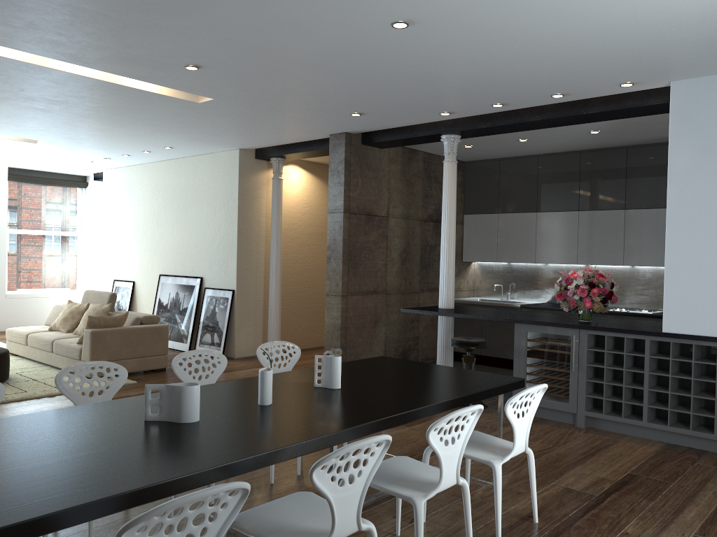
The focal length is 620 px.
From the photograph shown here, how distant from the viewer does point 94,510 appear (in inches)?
74.4

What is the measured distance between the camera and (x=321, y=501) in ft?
8.68

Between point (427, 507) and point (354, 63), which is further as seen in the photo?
point (354, 63)

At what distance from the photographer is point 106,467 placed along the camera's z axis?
2.19 meters

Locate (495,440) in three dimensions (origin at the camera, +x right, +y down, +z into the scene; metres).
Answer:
(0.80, 1.01, 3.63)

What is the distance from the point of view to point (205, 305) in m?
9.23

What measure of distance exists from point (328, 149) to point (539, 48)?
13.3ft

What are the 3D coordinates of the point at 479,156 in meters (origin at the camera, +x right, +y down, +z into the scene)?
(1.76, -1.62, 9.02)

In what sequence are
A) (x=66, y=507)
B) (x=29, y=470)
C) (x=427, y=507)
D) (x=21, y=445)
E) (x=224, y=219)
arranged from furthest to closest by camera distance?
(x=224, y=219)
(x=427, y=507)
(x=21, y=445)
(x=29, y=470)
(x=66, y=507)

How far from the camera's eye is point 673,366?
518cm

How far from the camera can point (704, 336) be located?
16.1 ft

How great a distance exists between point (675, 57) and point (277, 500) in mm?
4091

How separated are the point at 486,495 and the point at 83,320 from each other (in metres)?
6.03

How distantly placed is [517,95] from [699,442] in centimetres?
332

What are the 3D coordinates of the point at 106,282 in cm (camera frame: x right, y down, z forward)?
(-460, 25, 1136)

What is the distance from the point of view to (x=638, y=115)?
19.1ft

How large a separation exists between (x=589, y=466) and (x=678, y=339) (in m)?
1.38

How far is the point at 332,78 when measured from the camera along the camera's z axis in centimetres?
524

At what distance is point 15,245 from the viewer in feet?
38.0

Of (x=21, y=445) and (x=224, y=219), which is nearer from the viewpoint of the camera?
(x=21, y=445)

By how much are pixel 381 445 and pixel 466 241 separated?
7.26m

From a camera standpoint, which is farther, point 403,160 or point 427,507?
point 403,160

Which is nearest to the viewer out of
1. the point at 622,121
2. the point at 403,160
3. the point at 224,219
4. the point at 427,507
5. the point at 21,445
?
the point at 21,445
